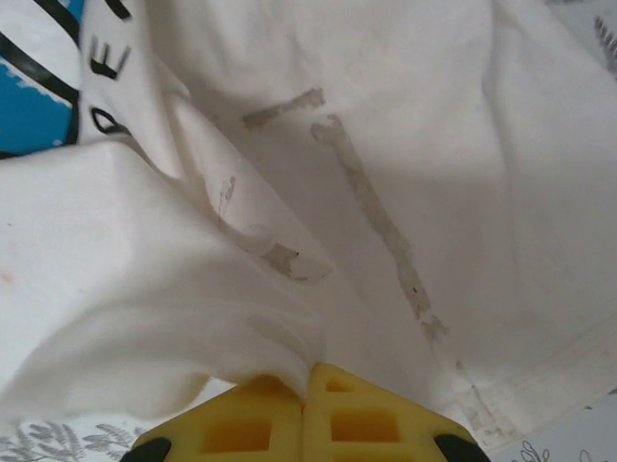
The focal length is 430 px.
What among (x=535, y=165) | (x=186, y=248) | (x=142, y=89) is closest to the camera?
(x=186, y=248)

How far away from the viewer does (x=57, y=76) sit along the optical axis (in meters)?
0.192

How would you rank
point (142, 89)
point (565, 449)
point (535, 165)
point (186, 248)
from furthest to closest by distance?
point (535, 165) > point (565, 449) > point (142, 89) > point (186, 248)

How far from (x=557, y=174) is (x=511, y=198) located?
0.082 ft

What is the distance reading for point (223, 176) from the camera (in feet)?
0.532

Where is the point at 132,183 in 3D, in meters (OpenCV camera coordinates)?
(-0.066, -0.018, 0.156)

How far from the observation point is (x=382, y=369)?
186mm

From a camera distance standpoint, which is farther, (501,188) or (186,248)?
(501,188)

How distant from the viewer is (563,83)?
21.2 centimetres

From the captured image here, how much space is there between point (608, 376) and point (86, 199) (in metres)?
0.230

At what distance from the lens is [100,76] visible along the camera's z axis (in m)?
0.169

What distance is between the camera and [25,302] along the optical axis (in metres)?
0.176

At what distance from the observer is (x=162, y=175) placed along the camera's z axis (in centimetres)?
15.7

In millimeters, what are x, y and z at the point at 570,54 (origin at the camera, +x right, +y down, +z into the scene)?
(132, -89, 214)

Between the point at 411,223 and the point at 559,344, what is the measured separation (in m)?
0.082

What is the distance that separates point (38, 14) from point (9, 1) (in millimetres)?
13

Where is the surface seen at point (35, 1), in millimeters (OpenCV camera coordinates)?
(-124, -105, 186)

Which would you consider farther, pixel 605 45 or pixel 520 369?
pixel 605 45

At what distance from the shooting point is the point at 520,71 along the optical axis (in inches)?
8.43

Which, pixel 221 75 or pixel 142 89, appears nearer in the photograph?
pixel 142 89

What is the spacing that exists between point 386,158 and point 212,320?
139mm

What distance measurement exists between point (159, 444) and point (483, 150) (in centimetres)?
19.4

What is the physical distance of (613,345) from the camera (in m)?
0.187
